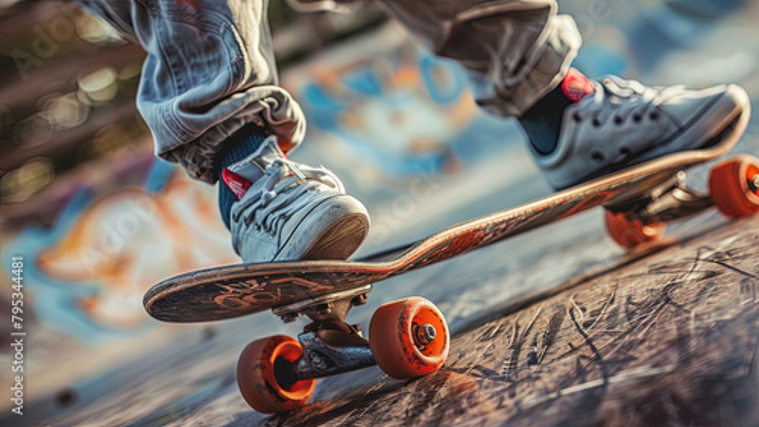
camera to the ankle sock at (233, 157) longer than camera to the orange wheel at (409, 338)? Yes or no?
yes

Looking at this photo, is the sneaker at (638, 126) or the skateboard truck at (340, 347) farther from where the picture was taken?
the sneaker

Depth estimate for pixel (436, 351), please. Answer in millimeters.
842 mm

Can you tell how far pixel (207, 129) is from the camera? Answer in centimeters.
92.2 cm

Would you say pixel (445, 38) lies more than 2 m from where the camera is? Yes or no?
no

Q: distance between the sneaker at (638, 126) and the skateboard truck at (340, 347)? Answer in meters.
0.459 m

